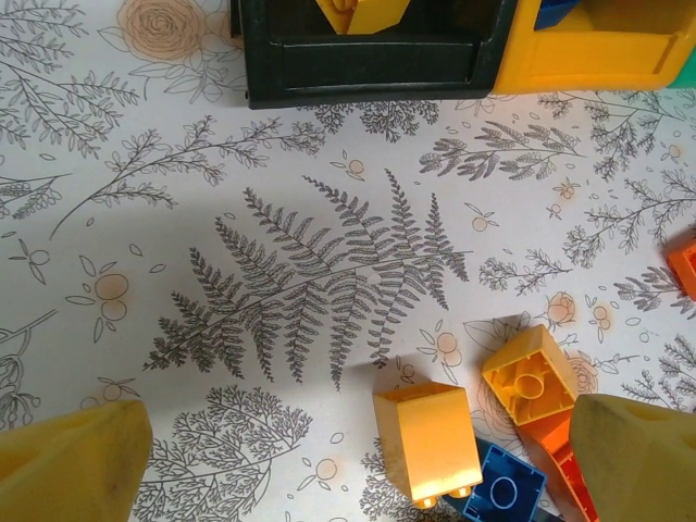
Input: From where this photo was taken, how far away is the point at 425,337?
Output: about 8.2in
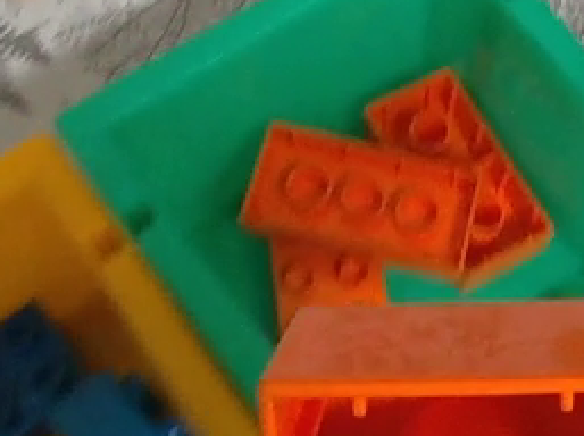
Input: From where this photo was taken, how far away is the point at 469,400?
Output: about 3.3in
